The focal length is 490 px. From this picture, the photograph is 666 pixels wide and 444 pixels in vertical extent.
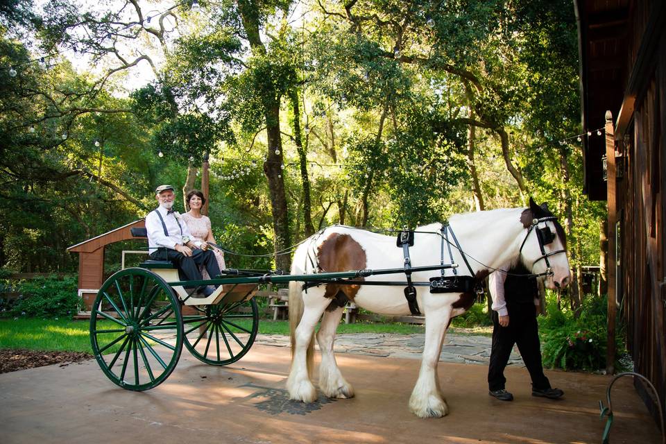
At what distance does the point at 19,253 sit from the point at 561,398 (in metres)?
21.8

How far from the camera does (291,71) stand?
520 inches

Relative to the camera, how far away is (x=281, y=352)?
773cm

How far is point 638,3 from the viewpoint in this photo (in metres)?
5.24

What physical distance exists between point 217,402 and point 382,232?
2.66 m

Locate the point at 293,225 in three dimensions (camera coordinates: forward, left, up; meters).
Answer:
(24.08, 1.91, -0.19)

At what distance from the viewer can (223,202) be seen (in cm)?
2195

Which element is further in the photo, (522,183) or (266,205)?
(266,205)

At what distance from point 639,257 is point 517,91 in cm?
758

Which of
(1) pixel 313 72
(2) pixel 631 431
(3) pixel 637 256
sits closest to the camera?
(2) pixel 631 431

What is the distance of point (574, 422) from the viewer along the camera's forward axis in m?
4.30

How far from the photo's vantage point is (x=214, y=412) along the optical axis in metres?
4.55

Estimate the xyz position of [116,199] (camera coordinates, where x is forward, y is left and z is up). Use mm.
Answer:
(20750, 9088, 948)

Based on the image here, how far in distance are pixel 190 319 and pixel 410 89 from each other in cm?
699

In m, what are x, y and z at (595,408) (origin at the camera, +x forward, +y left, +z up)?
(4.71, -2.51, -1.78)

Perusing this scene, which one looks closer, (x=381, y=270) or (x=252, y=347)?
(x=381, y=270)

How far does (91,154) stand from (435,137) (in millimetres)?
15990

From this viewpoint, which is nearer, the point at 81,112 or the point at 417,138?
the point at 417,138

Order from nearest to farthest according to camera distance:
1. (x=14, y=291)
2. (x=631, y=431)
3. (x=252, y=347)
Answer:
(x=631, y=431)
(x=252, y=347)
(x=14, y=291)

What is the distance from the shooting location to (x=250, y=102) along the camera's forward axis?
43.0 feet

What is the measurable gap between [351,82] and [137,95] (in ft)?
19.5

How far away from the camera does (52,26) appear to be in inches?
530

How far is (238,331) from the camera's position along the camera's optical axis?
410 inches
